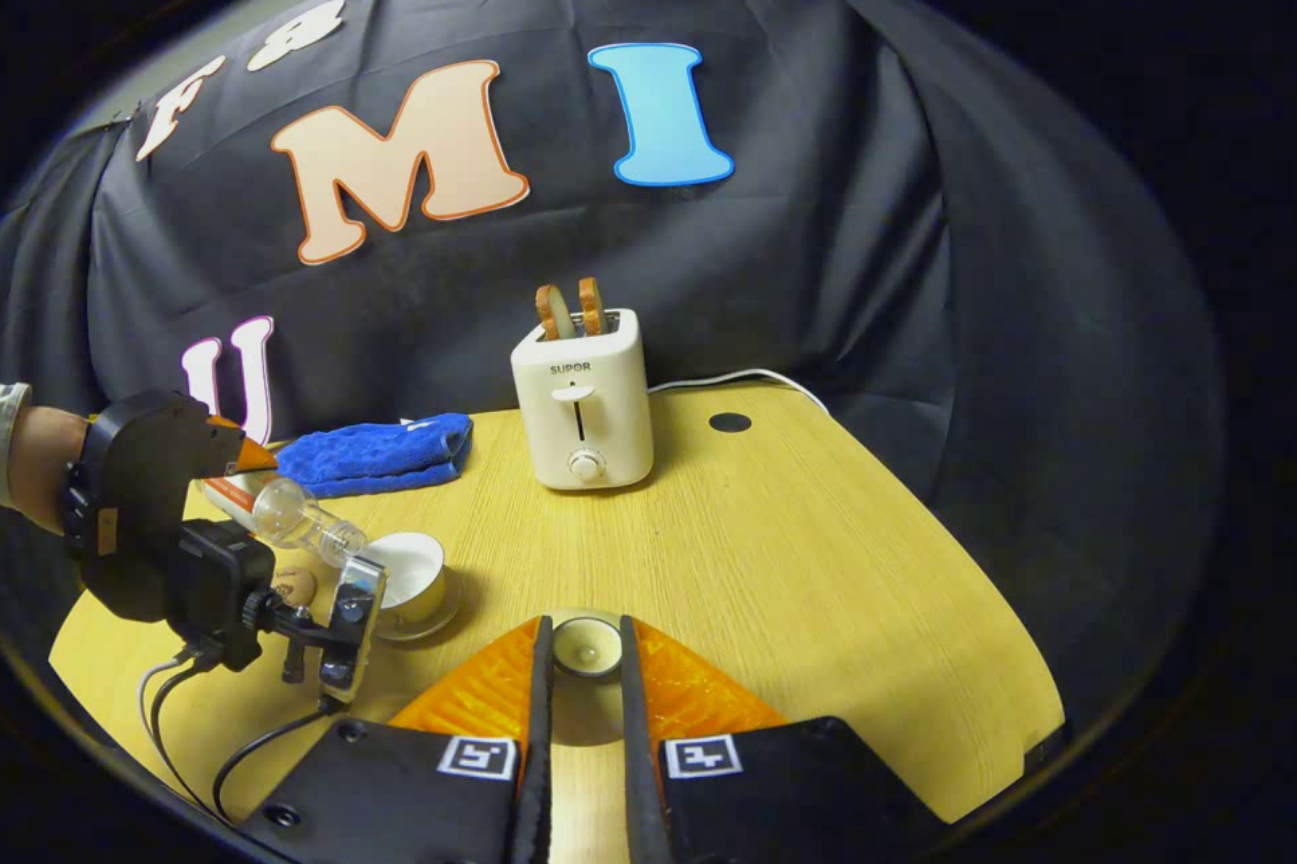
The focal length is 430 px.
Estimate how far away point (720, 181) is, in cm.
48.7
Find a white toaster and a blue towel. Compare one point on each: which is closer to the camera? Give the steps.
White toaster: pixel (577, 373), depth ~ 39.0 cm
Blue towel: pixel (374, 458), depth ~ 54.3 cm
Comparison: 39.0 < 54.3
Closer to the camera: white toaster
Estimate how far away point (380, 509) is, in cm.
48.4
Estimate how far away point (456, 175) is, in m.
0.500
